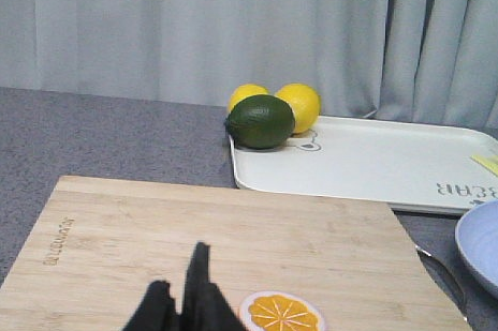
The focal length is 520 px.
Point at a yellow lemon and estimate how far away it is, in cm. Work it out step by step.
Position in the image: (301, 95)
Edge pixels: (291, 83), (312, 126)
Span in pixels = sqrt((312 - 291)^2 + (126 - 83)^2) = 48 px
Physical span: about 6.7 cm
Depth = focal length * physical span / span in pixels = 520 * 6.7 / 48 = 72.6 cm
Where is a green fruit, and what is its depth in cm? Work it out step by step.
Position in the image: (260, 122)
Edge pixels: (225, 122), (294, 122)
Span in pixels = 294 - 225 = 69 px
Physical span: about 8.5 cm
Depth = focal length * physical span / span in pixels = 520 * 8.5 / 69 = 64.1 cm
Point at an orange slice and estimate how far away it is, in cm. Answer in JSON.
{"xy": [281, 320], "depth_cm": 35.3}
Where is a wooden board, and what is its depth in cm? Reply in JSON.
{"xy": [107, 237], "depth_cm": 43.5}
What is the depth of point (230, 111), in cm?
67.3
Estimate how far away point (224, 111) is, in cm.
80.7
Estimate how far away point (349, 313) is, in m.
0.374
